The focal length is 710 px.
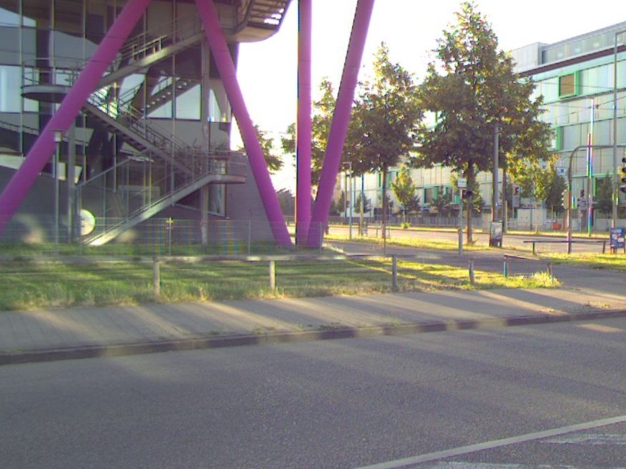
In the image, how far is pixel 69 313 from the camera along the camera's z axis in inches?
429

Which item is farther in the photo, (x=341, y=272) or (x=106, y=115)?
(x=106, y=115)

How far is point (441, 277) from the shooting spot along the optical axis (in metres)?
17.6

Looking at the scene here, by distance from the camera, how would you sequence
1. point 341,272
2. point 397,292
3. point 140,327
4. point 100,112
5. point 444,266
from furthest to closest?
1. point 100,112
2. point 444,266
3. point 341,272
4. point 397,292
5. point 140,327

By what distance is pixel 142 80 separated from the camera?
3647cm

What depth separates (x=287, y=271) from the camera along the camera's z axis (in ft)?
62.8

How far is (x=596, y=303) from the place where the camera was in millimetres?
12596

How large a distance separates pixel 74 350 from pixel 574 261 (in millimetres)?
18512

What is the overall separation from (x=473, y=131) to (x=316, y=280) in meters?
22.6

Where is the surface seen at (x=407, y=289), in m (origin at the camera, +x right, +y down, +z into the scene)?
(1.91, 1.06, 14.15)

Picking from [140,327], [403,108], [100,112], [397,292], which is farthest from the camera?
[403,108]

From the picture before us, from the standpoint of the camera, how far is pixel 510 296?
13.3 meters

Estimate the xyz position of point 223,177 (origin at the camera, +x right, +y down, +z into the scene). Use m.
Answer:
(-4.19, -2.68, 35.37)

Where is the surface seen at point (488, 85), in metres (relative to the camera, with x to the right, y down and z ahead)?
(9.39, -7.71, 36.94)

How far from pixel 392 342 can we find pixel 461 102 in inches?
1156

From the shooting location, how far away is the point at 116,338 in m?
9.21

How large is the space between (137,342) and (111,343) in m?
0.30

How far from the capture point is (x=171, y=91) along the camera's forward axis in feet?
142

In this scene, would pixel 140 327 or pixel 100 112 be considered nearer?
pixel 140 327

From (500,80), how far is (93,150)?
839 inches

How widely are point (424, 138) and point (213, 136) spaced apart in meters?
11.3

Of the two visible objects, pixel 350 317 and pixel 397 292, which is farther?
pixel 397 292

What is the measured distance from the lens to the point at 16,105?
35.7 meters
